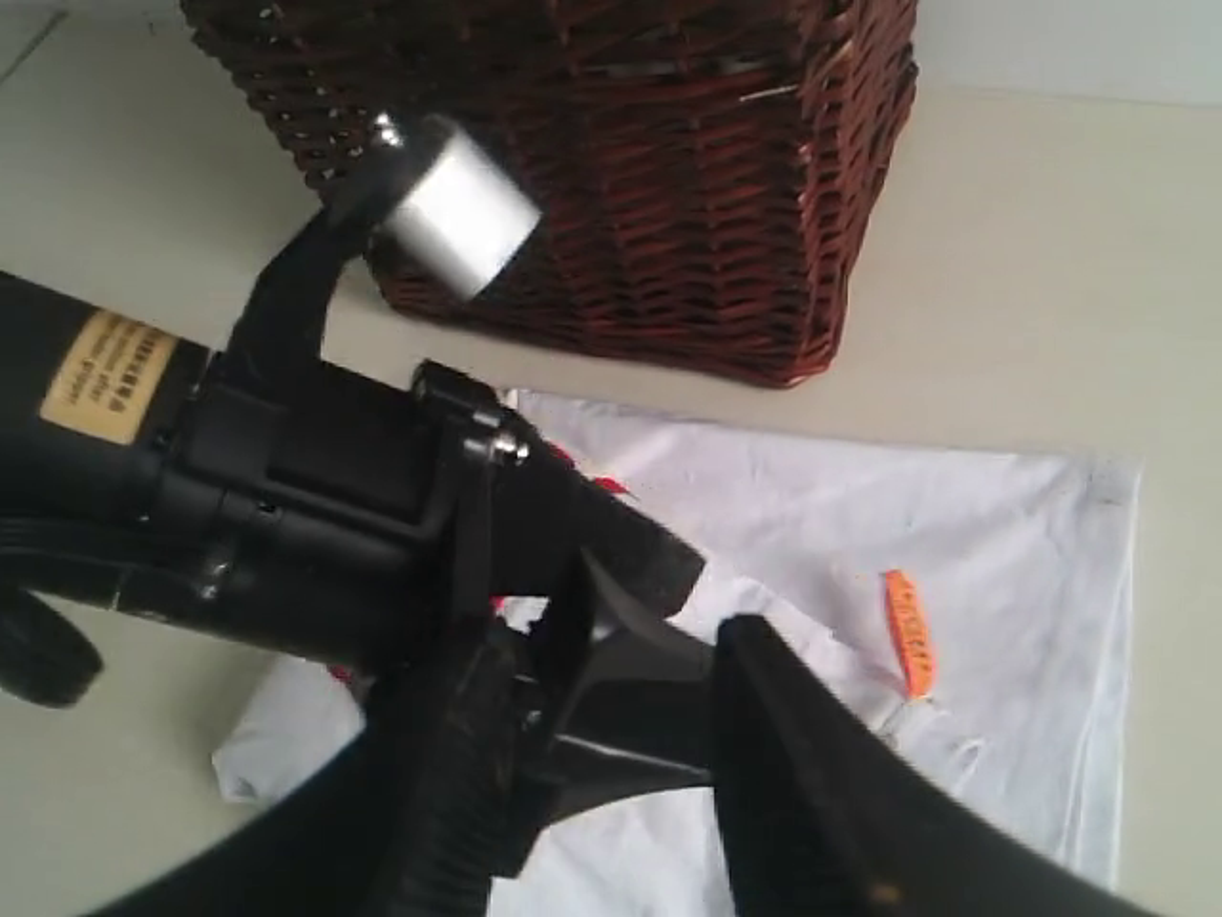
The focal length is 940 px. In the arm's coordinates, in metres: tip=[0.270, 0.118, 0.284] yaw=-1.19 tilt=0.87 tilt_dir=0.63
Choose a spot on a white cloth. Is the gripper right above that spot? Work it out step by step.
White cloth: pixel (1012, 545)
Going straight down, the gripper lands at: (805, 849)
Gap right in the picture ≈ 0.103 m
Gap up in the picture ≈ 0.127 m
Picture right, in the arm's axes = (cos(yaw), sin(yaw)) = (cos(-1.19), sin(-1.19)) = (0.372, -0.928)
Picture up, in the arm's axes = (-sin(yaw), cos(yaw)) = (0.928, 0.372)
Move = gap right × picture right + gap up × picture up = 0.103 × (0.372, -0.928) + 0.127 × (0.928, 0.372) = (0.156, -0.048) m
Target = tip + move = (0.270, 0.118) + (0.156, -0.048) = (0.426, 0.070) m
Length of the move = √(0.156² + (-0.048)²) = 0.163 m
Lined up (within 0.02 m)? 0.163 ≥ 0.02, so no
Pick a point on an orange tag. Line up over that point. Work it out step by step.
Orange tag: pixel (905, 616)
Going straight down, the gripper lands at: (805, 849)
Gap right in the picture ≈ 0.052 m
Gap up in the picture ≈ 0.093 m
Picture right, in the arm's axes = (cos(yaw), sin(yaw)) = (cos(-1.19), sin(-1.19)) = (0.372, -0.928)
Picture up, in the arm's axes = (-sin(yaw), cos(yaw)) = (0.928, 0.372)
Move = gap right × picture right + gap up × picture up = 0.052 × (0.372, -0.928) + 0.093 × (0.928, 0.372) = (0.106, -0.014) m
Target = tip + move = (0.270, 0.118) + (0.106, -0.014) = (0.376, 0.104) m
Length of the move = √(0.106² + (-0.014)²) = 0.107 m
Lined up before the move (within 0.02 m)? 0.107 ≥ 0.02, so no
